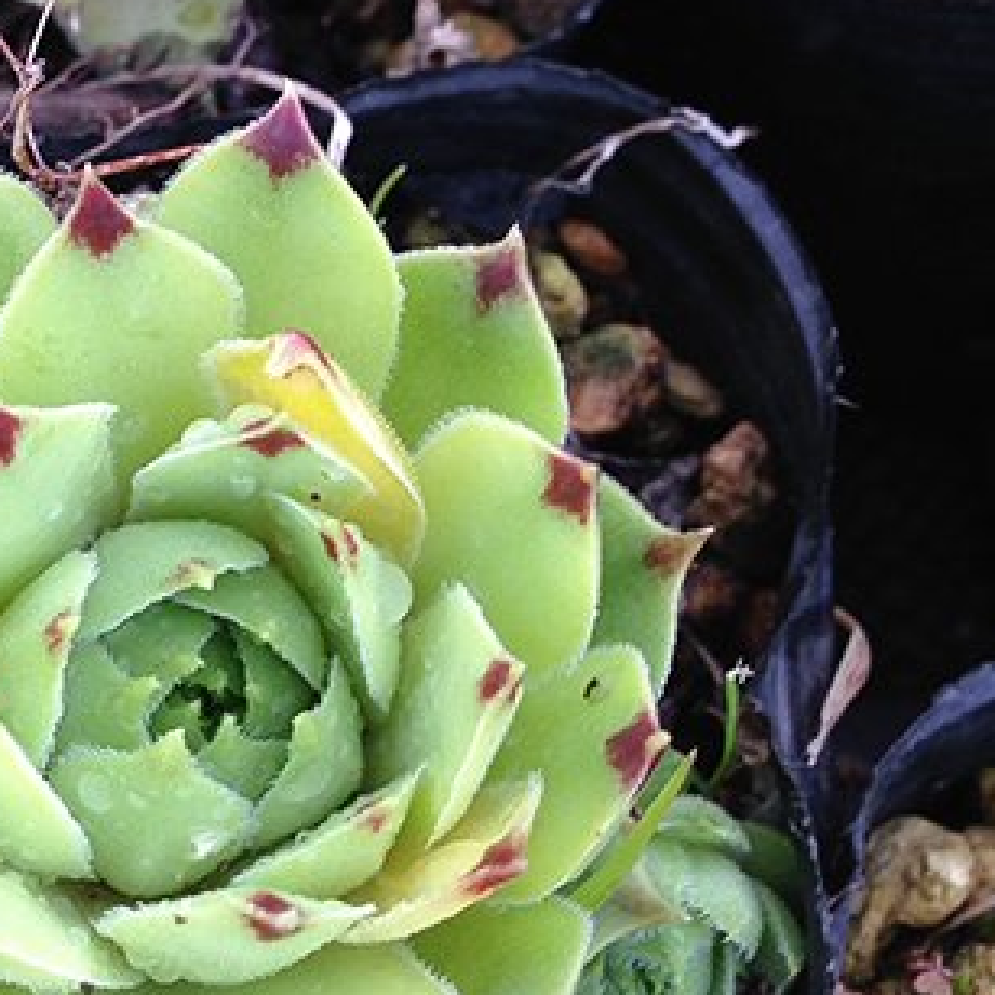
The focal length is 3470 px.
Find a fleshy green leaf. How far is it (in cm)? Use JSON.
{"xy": [293, 241], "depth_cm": 20.1}
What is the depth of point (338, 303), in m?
0.20
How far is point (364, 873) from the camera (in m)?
0.19
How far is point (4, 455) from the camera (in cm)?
18.7
